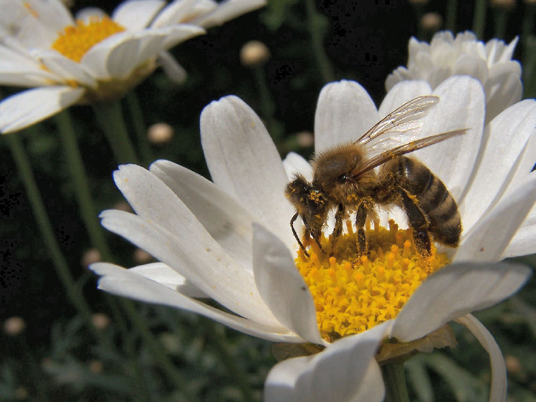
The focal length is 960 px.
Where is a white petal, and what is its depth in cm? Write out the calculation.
Pixel: (177, 300)
Opposite edges: (89, 267), (300, 341)
Size in pixels = √((300 − 89)² + (341 − 267)²) = 224 px
True size ≈ 1.4 cm
Depth = focal length × true size / size in pixels = 960 × 1.4 / 224 = 6.0 cm
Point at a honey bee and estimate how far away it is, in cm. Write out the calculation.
Pixel: (381, 187)
Opposite edges: (290, 201), (465, 131)
Size in pixels = √((465 − 290)² + (201 − 131)²) = 188 px
True size ≈ 1.5 cm
Depth = focal length × true size / size in pixels = 960 × 1.5 / 188 = 7.7 cm
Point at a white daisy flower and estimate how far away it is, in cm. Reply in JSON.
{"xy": [465, 63], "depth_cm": 7.9}
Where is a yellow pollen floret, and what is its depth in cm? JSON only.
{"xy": [364, 279], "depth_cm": 7.0}
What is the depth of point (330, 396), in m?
0.056
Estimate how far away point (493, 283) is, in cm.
5.5
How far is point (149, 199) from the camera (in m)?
0.068
